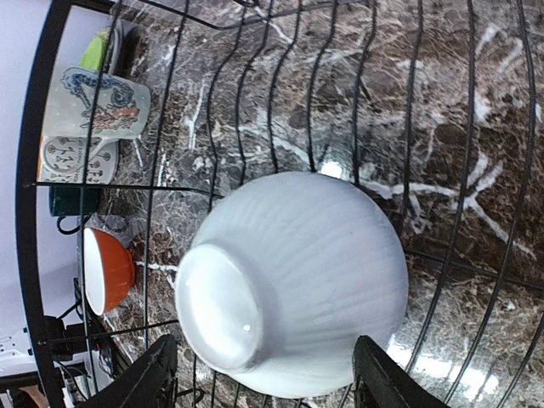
> Seen from the wrist camera, should the robot steer its gripper right or left to approach the cream mug at 121,112?
left
> If the image were flipped top to bottom before planning, on which side, left or right, would the cream mug at 121,112 appear?
left
> Would the orange bowl at 108,263 be in the half of this photo touching the neighbouring image if the neighbour went on the left?
yes
> Taking x to grow rightward, would the offset dx = x_object - x_centre for the orange bowl at 108,263 be positive or negative?
negative
